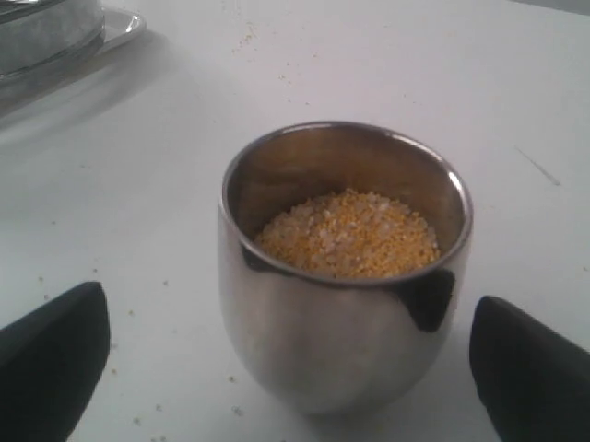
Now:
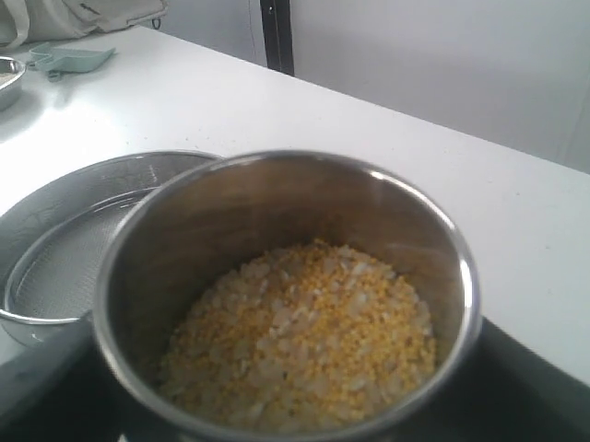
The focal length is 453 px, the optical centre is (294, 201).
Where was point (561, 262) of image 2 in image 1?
[387, 39]
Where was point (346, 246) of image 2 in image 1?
moved
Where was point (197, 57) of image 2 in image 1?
out of view
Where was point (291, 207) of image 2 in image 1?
moved
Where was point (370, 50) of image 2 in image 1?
out of view
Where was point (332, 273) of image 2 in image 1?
moved
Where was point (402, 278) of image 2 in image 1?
moved
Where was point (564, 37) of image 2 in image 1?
out of view
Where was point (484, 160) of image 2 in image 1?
out of view
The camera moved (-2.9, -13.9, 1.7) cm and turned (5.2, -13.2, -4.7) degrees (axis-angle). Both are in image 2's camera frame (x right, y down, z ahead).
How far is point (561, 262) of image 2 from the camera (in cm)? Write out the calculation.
In image 1: (387, 39)
Lens distortion: small
Corrected for the turn = (387, 39) rotated by (-5.2, 13.2, 4.7) degrees = (511, 86)
Shift in y = 86 − 262 = -176 px
Pixels from centre = 86 − 201 = -115 px
Depth = (focal length × move down − pixels from centre × move ahead) ÷ shift = (453 × (-13.9) − (-115) × 1.7) ÷ (-176) = (-6296.7 − (-195.5)) ÷ (-176) = -6101.2 ÷ (-176) = 34.7 cm
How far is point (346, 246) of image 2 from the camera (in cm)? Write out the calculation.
In image 1: it moved, so can't triangulate
Depth by eye ≈ 12.0 cm
